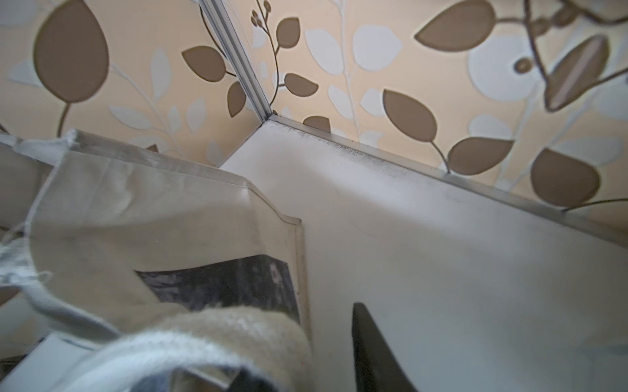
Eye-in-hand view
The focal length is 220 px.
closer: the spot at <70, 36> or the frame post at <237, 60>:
The spot at <70, 36>.
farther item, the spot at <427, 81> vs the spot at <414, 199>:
The spot at <414, 199>.
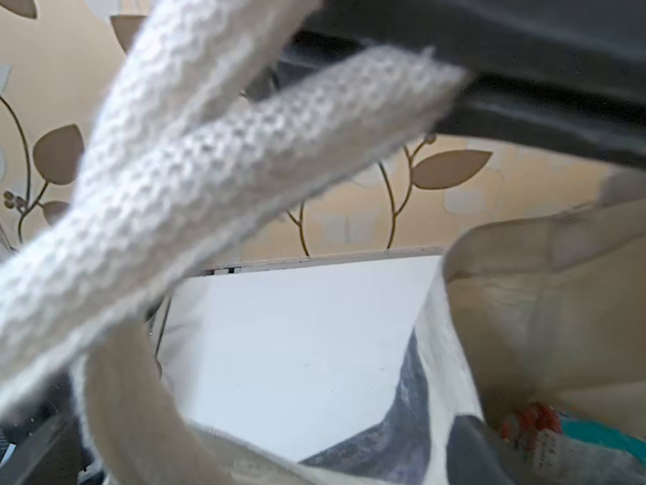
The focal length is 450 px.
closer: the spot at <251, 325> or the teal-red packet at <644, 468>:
The teal-red packet at <644, 468>.
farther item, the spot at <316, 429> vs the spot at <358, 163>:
The spot at <316, 429>.
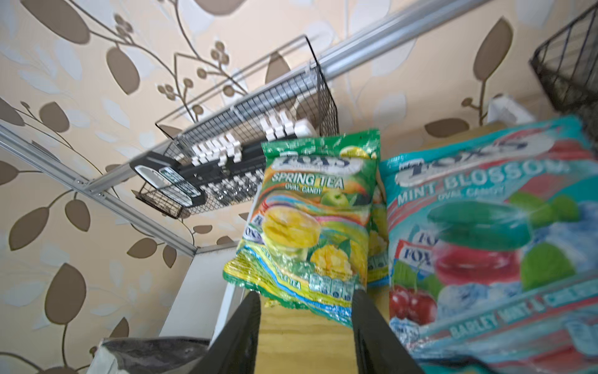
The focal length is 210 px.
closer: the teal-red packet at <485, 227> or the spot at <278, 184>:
The teal-red packet at <485, 227>.
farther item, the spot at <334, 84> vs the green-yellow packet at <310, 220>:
The spot at <334, 84>.
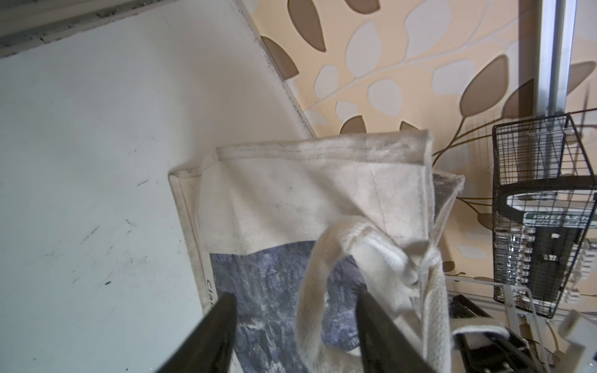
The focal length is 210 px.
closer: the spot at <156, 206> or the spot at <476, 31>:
The spot at <156, 206>.
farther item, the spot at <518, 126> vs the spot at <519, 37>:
The spot at <518, 126>.
